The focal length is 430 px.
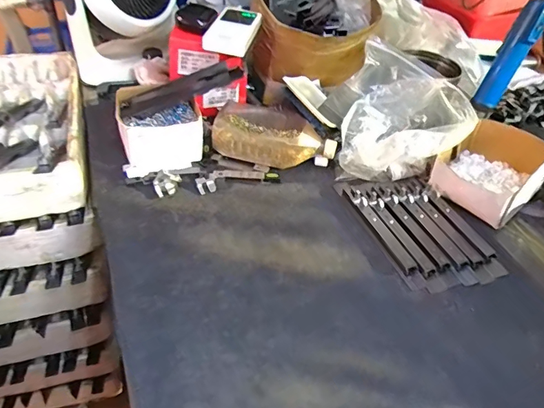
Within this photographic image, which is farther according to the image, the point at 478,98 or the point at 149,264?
the point at 478,98

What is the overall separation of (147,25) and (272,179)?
1.470 feet

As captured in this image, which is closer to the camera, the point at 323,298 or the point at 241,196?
the point at 323,298

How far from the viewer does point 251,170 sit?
72.2 cm

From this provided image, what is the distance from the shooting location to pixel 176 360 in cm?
45.5

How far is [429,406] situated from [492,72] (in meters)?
0.593

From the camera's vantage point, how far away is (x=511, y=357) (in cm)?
50.5

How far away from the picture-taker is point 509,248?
2.097ft

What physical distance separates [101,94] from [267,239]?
19.73 inches

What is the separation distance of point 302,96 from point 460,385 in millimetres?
516

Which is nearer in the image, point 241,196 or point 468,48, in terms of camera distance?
point 241,196

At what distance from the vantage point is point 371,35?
788mm

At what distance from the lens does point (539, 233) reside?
0.671 m

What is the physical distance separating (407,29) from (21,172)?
78.7cm

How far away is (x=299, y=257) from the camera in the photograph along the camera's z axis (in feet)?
1.923

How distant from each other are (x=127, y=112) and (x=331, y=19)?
15.96 inches

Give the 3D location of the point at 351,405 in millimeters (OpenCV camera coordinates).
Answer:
(80, 205, 440)

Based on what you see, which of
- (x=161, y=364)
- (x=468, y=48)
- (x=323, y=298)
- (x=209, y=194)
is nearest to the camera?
(x=161, y=364)

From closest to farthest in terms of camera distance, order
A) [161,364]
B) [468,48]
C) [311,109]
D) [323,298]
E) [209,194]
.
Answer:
[161,364]
[323,298]
[209,194]
[311,109]
[468,48]

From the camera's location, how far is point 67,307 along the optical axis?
787 millimetres

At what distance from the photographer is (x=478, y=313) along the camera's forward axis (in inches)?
21.44

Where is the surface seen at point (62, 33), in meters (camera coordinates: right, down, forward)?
(-1.080, -0.879, 2.132)

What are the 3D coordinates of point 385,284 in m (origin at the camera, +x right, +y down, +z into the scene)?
(0.146, 0.105, 0.564)
